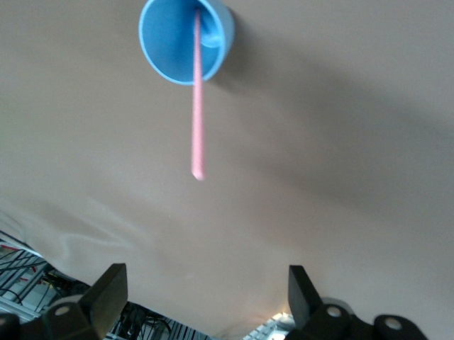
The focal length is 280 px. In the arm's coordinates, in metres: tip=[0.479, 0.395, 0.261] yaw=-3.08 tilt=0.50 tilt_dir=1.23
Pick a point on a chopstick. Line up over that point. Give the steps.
Chopstick: at (198, 107)
Where the gripper would land: (257, 114)
Error right in the picture ≈ -0.041 m
Error up in the picture ≈ 0.054 m
Picture right, in the arm's axes = (cos(yaw), sin(yaw)) = (cos(-3.08), sin(-3.08)) = (-0.998, -0.062)
Picture up, in the arm's axes = (-sin(yaw), cos(yaw)) = (0.062, -0.998)
Move = error right · picture right + error up · picture up = -0.041 · (-0.998, -0.062) + 0.054 · (0.062, -0.998) = (0.044, -0.051) m
Goal = tip + move = (0.479, 0.395) + (0.044, -0.051) = (0.523, 0.344) m
Distance to move = √(0.044² + (-0.051)²) = 0.067 m
Lined up already (within 0.02 m)? 0.067 ≥ 0.02, so no
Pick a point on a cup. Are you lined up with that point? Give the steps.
Cup: at (170, 43)
Where the gripper would land: (257, 114)
Error right in the picture ≈ -0.094 m
Error up in the picture ≈ 0.094 m
Picture right, in the arm's axes = (cos(yaw), sin(yaw)) = (cos(-3.08), sin(-3.08)) = (-0.998, -0.062)
Picture up, in the arm's axes = (-sin(yaw), cos(yaw)) = (0.062, -0.998)
Move = error right · picture right + error up · picture up = -0.094 · (-0.998, -0.062) + 0.094 · (0.062, -0.998) = (0.100, -0.088) m
Goal = tip + move = (0.479, 0.395) + (0.100, -0.088) = (0.579, 0.307) m
Distance to move = √(0.100² + (-0.088)²) = 0.133 m
Lined up (within 0.02 m)? 0.133 ≥ 0.02, so no
